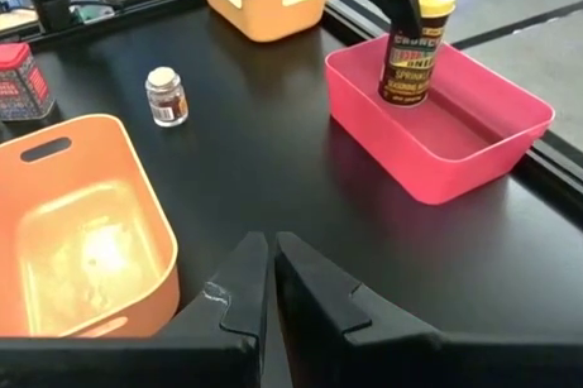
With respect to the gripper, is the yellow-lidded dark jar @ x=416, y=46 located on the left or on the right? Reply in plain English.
To reach the yellow-lidded dark jar @ x=416, y=46, the hand has to go right.
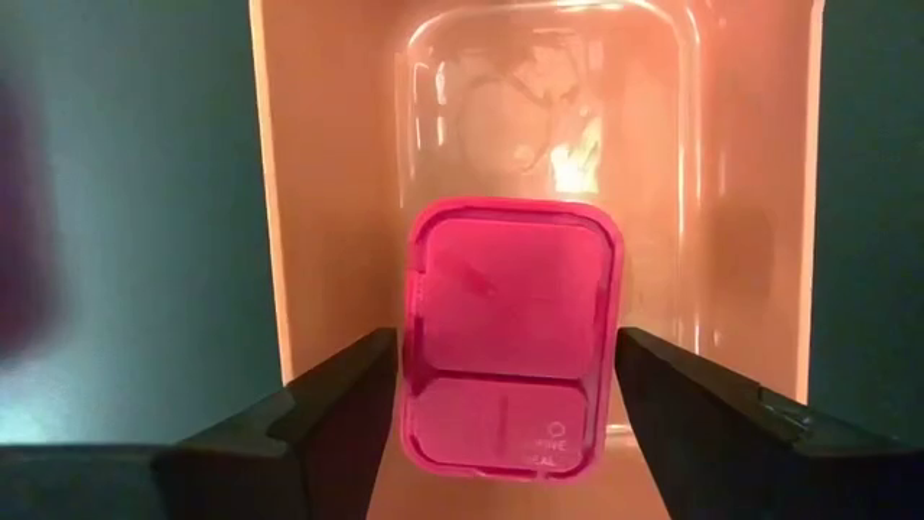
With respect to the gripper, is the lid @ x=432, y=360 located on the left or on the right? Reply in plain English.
To reach the lid @ x=432, y=360, the hand has to go left.
